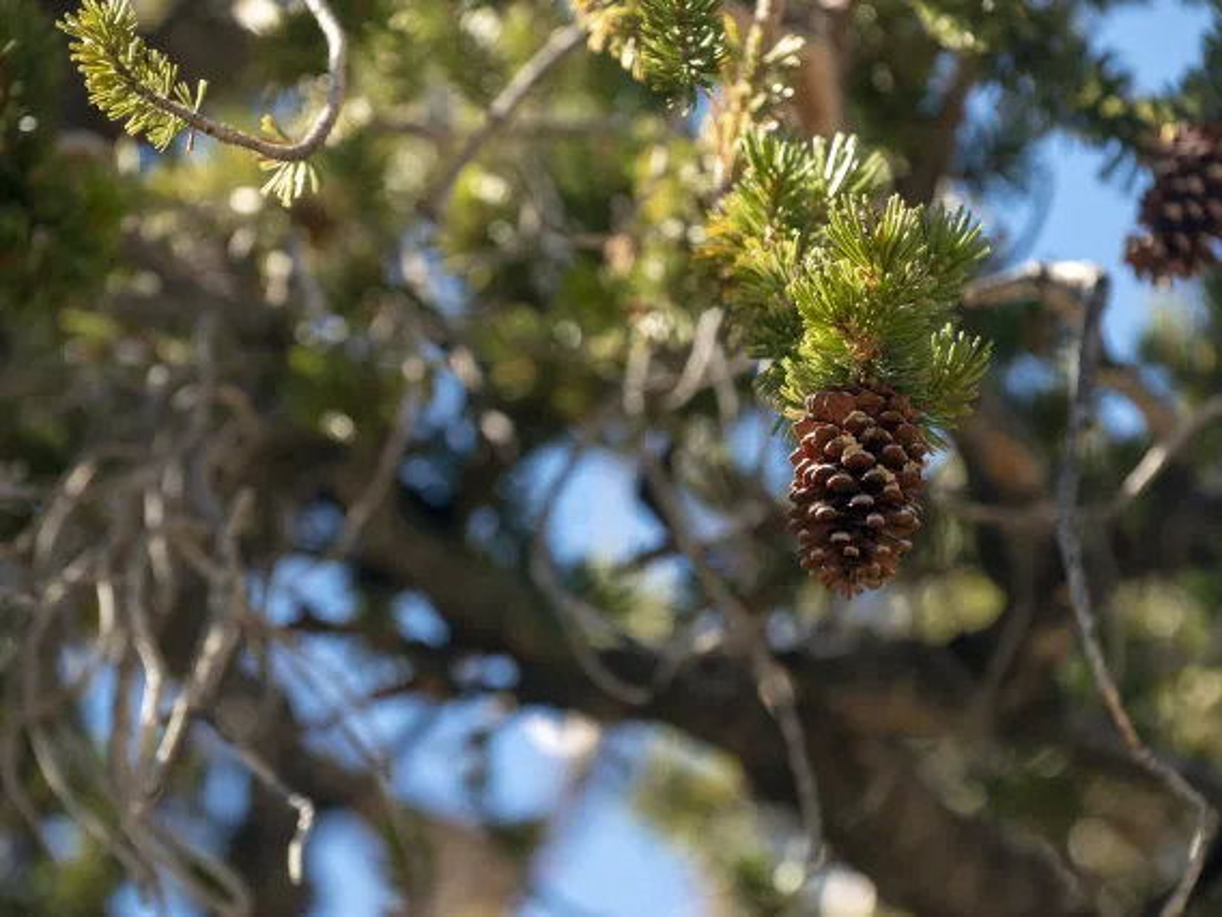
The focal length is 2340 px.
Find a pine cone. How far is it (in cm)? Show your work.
Position in the image: (857, 485)
Edges: (846, 595), (865, 382)
Size in pixels = √((865 − 846)² + (595 − 382)²) = 214 px
Real size ≈ 8.4 cm
Depth = focal length × real size ÷ size in pixels = 2340 × 8.4 ÷ 214 = 91.9 cm
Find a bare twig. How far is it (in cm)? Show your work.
Position in the image: (760, 661)
Edges: (644, 450), (820, 859)
Size in pixels = √((820 − 644)² + (859 − 450)²) = 445 px
Real size ≈ 26.2 cm
Depth = focal length × real size ÷ size in pixels = 2340 × 26.2 ÷ 445 = 137.8 cm
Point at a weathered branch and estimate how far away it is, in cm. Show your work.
Position in the image: (1087, 608)
Edges: (1100, 276), (1177, 913)
Size in pixels = √((1177 − 1100)² + (913 − 276)²) = 642 px
Real size ≈ 29.5 cm
Depth = focal length × real size ÷ size in pixels = 2340 × 29.5 ÷ 642 = 107.5 cm
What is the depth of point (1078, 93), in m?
1.205
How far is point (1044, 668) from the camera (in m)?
1.659
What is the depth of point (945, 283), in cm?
93.3
